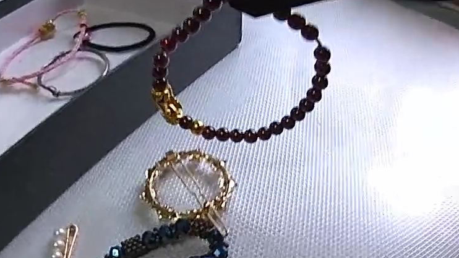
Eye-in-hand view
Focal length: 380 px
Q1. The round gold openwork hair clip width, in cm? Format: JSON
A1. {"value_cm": 3.9}

